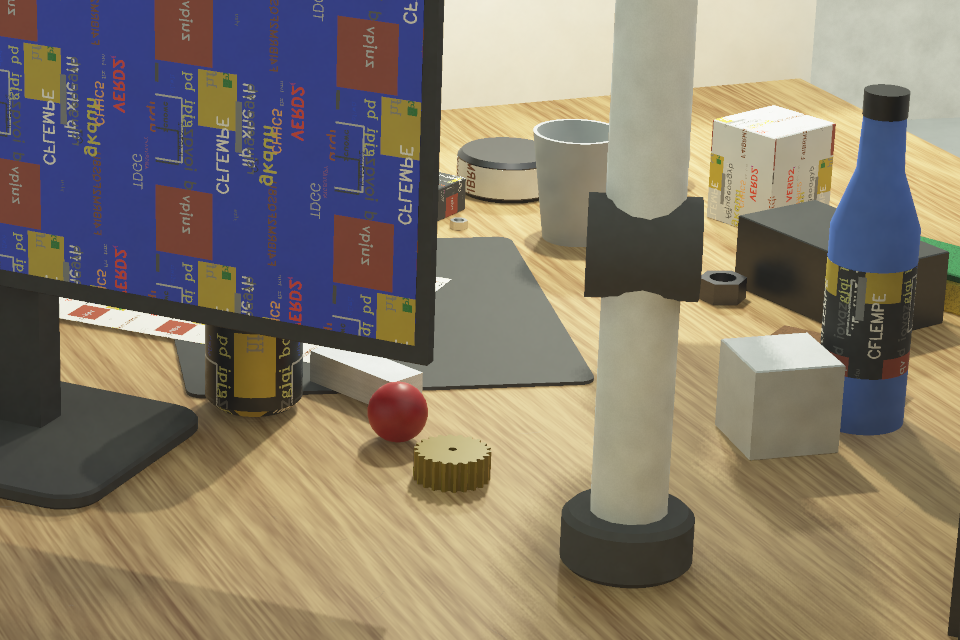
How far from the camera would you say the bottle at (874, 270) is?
Roughly 6.1 ft from the viewpoint.
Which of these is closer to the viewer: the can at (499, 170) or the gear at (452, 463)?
It's the gear.
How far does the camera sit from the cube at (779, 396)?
Roughly 6.0 ft.
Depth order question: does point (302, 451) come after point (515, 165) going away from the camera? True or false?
False.
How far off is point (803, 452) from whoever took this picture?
Somewhere near 6.1 ft.
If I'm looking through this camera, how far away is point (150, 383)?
It's 6.3 ft away.
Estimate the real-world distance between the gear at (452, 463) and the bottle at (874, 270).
Approximately 1.0 ft.
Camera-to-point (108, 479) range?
Its depth is about 5.7 ft.
